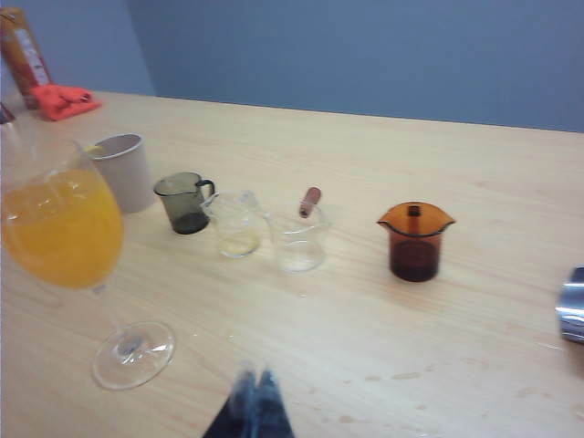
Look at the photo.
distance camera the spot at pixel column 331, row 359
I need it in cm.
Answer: 35.3 cm
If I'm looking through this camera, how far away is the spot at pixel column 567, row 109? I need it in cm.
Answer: 153.6 cm
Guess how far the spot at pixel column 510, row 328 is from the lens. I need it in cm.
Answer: 35.8 cm
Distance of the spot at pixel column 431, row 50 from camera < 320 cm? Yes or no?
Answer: Yes
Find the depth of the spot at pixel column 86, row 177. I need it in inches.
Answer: 11.7 in
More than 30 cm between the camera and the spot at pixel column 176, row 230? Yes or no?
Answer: Yes
